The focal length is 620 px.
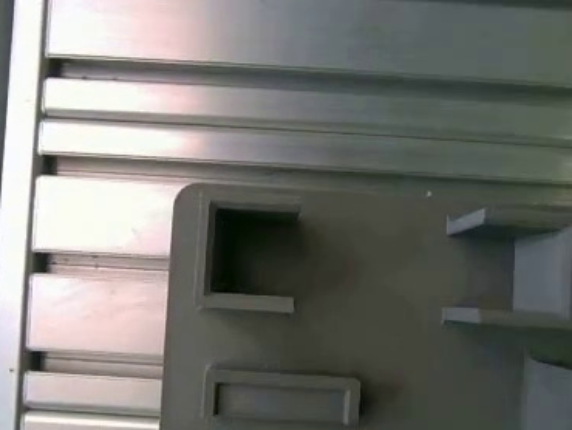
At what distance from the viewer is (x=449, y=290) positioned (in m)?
0.243

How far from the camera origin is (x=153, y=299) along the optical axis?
0.244m

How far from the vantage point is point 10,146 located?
0.248m

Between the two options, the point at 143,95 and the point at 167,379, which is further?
the point at 143,95

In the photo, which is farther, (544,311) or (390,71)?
(390,71)

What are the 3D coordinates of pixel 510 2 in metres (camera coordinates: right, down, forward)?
(0.093, -0.088, 0.269)

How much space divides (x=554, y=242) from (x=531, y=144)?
0.190 ft

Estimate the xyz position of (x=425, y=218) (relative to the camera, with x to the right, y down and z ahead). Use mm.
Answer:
(55, 2, 246)

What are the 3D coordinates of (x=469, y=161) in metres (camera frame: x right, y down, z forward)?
(0.074, -0.021, 0.256)

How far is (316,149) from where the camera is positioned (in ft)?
0.833

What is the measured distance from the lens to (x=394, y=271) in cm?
24.3

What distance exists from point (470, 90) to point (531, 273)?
80 mm

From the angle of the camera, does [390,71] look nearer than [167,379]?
No

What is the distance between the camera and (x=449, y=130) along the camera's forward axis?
10.17 inches

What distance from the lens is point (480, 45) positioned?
0.262 meters

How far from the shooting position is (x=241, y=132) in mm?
254

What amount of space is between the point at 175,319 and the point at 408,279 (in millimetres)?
93

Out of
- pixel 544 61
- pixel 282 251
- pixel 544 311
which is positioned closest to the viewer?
pixel 544 311

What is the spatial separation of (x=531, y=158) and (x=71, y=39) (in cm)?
19.4

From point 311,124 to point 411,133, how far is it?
4.1 cm

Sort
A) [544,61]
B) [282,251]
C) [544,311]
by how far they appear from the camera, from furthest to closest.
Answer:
[544,61] → [282,251] → [544,311]

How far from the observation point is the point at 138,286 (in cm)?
24.4

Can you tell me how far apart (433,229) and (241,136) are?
0.279 feet
